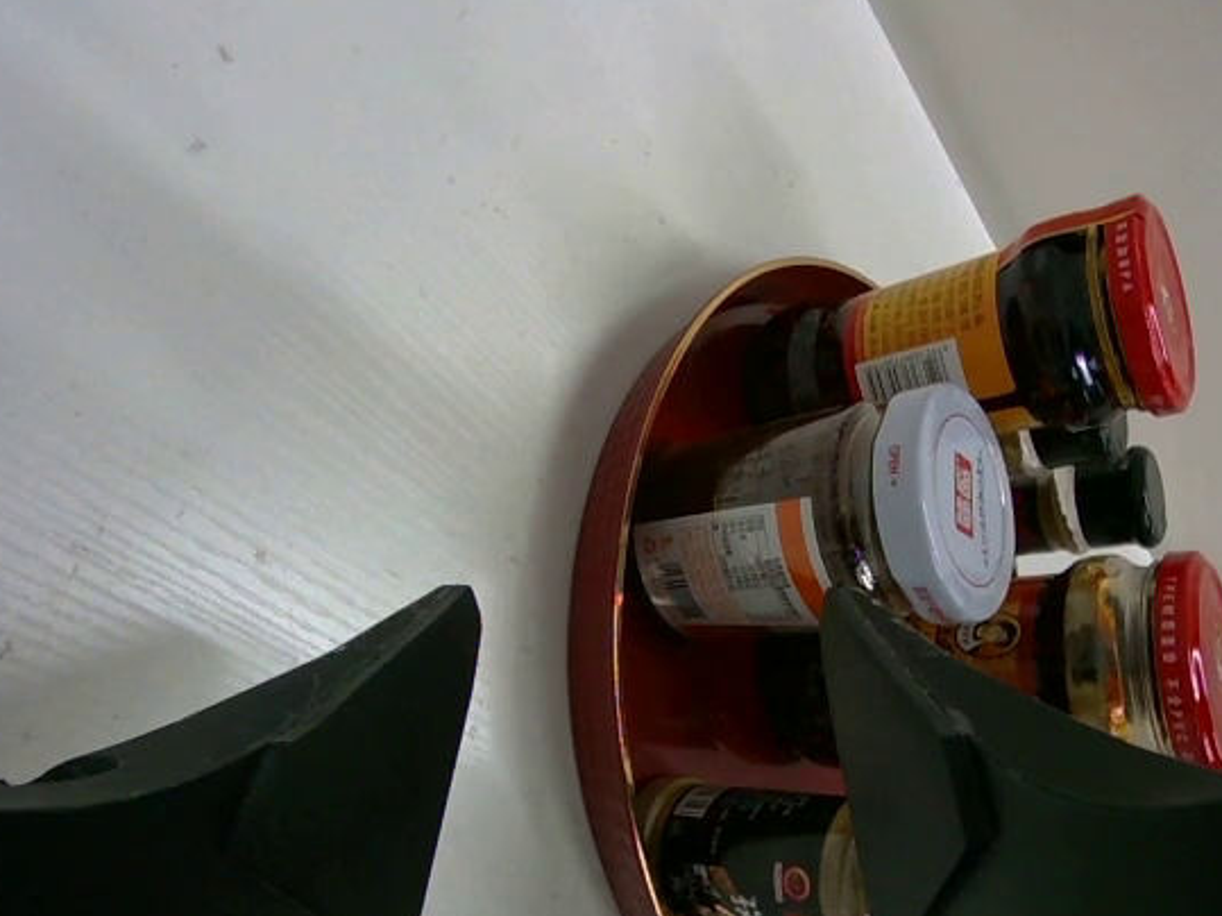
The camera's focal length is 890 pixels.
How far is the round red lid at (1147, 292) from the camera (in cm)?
25.4
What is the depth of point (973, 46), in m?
0.51
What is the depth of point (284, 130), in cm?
19.9
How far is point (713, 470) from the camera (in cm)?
24.7
